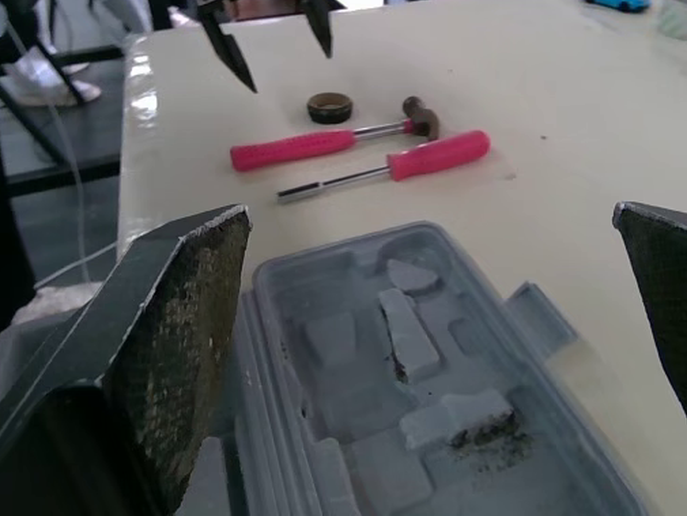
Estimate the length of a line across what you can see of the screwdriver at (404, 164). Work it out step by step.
Real size ≈ 16.7 cm
Opposite edges: (278, 200), (489, 141)
Size in the image = √((489 - 278)² + (200 - 141)²) = 219 px
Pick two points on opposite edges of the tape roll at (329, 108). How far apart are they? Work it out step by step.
Real size ≈ 3.9 cm
Opposite edges: (308, 108), (351, 108)
Size in the image = 351 - 308 = 43 px
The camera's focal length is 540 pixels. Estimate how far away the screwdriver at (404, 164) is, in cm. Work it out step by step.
Distance from the camera = focal length · real size / size in the image = 540 · 16.7 / 219 = 41.2 cm
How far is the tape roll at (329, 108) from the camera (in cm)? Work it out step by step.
Distance from the camera = focal length · real size / size in the image = 540 · 3.9 / 43 = 49.0 cm
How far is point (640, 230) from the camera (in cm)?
9.3
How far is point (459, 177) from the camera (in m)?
0.412
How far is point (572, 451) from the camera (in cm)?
22.3
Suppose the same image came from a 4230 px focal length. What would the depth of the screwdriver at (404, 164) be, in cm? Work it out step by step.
Distance from the camera = focal length · real size / size in the image = 4230 · 16.7 / 219 = 322.6 cm
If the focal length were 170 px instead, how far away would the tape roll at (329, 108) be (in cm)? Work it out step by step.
Distance from the camera = focal length · real size / size in the image = 170 · 3.9 / 43 = 15.4 cm
